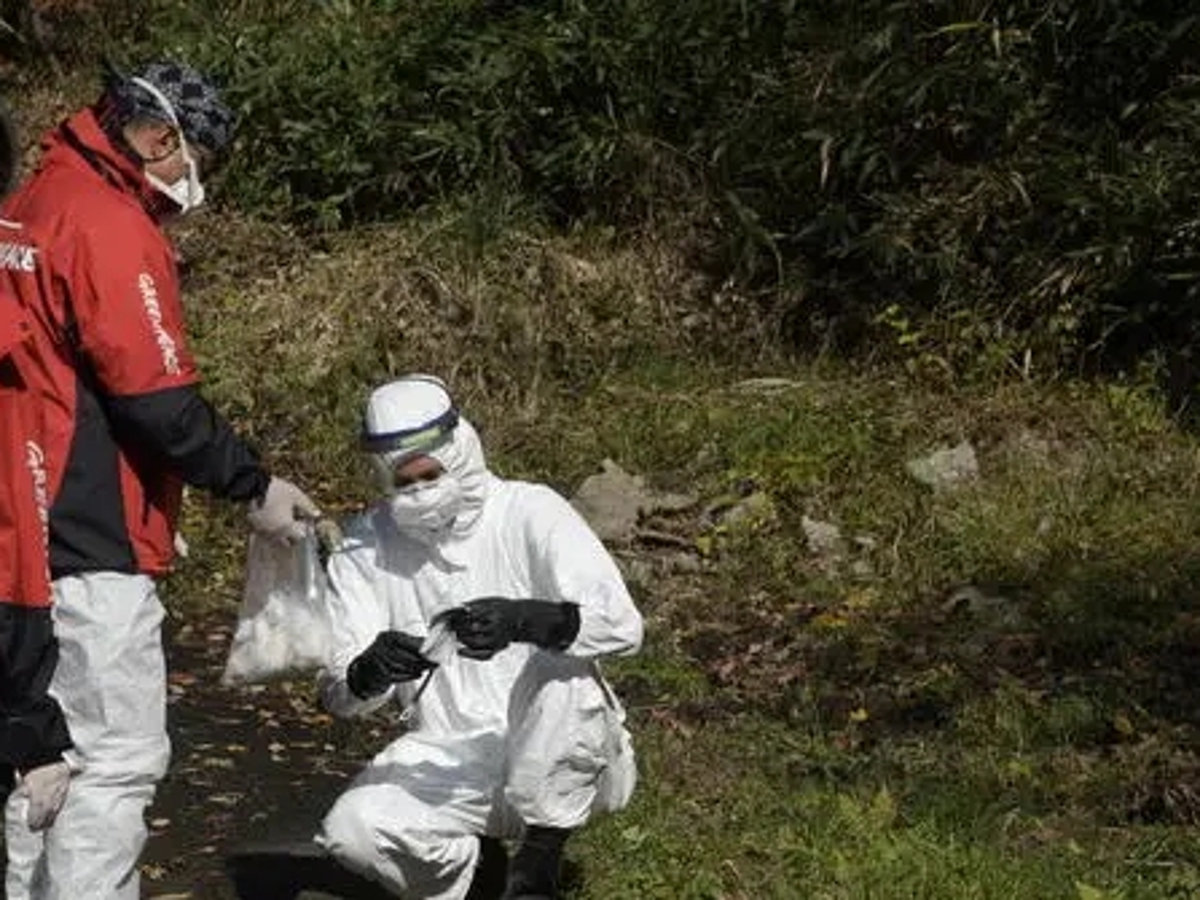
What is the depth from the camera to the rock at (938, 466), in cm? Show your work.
Edges: (910, 475), (976, 453)
Actual size across the view ≈ 30.6 cm
Size in the image = √((976 − 910)² + (475 − 453)²) = 70 px
Focal length ≈ 2670 px
Depth = focal length × actual size ÷ size in the image = 2670 × 30.6 ÷ 70 = 1167.2 cm
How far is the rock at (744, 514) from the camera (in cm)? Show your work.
Edges: (714, 527), (775, 506)
Actual size across the view ≈ 28.1 cm
Size in the image = √((775 − 714)² + (527 − 506)²) = 65 px
Depth = focal length × actual size ÷ size in the image = 2670 × 28.1 ÷ 65 = 1154.3 cm
